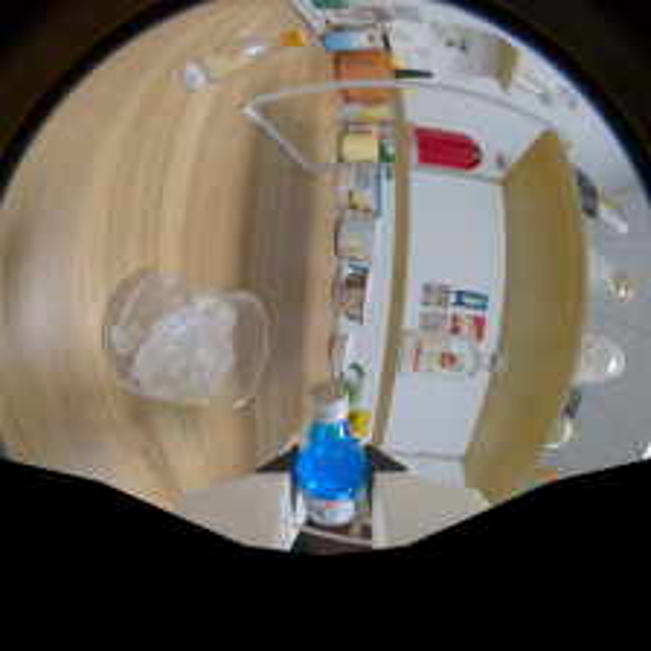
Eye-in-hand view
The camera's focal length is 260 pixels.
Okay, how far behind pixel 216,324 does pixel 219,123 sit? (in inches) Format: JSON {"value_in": 0.8}
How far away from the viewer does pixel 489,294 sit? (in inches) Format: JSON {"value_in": 68.0}
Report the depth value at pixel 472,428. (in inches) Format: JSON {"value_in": 76.3}
